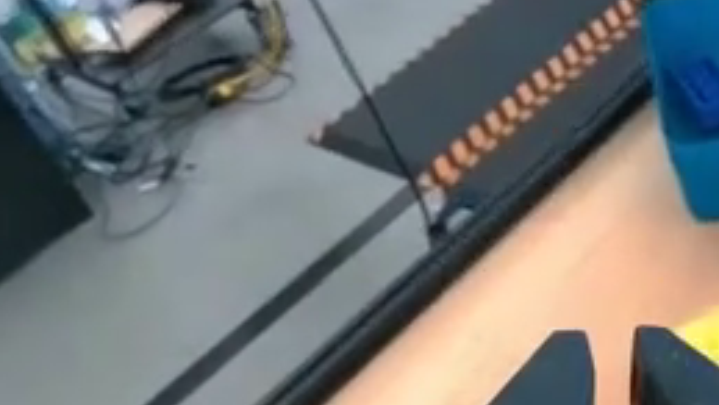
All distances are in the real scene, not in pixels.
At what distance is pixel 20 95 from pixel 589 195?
6.952 ft

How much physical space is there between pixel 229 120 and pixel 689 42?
223.2 centimetres

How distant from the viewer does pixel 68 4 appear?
322.1cm

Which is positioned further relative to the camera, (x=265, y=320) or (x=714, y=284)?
(x=265, y=320)

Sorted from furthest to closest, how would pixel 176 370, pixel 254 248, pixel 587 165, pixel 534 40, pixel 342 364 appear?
pixel 534 40, pixel 254 248, pixel 176 370, pixel 587 165, pixel 342 364

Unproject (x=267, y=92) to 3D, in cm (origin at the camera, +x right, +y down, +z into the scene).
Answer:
(-26.0, -32.9, 281.6)

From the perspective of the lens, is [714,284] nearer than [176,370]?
Yes

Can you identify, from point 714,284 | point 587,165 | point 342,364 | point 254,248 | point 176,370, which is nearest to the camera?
point 714,284

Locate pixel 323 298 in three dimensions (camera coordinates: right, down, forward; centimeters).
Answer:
(-6.8, 20.5, 197.3)

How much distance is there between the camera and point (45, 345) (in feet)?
7.250

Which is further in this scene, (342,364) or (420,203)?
(420,203)

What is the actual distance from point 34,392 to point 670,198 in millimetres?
1808

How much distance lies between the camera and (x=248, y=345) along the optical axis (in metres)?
1.949

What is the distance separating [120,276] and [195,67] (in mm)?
959

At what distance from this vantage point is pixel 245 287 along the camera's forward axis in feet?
6.914

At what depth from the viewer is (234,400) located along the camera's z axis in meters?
1.831

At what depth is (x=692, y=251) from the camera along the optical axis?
1.706 feet

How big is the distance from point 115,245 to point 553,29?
1.300 metres

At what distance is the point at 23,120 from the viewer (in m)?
2.431

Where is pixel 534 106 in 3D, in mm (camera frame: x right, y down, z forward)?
(442, -241, 2231)

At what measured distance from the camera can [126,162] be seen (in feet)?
9.087

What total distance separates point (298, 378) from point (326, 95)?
217.8cm

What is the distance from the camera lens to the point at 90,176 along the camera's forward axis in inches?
108.43
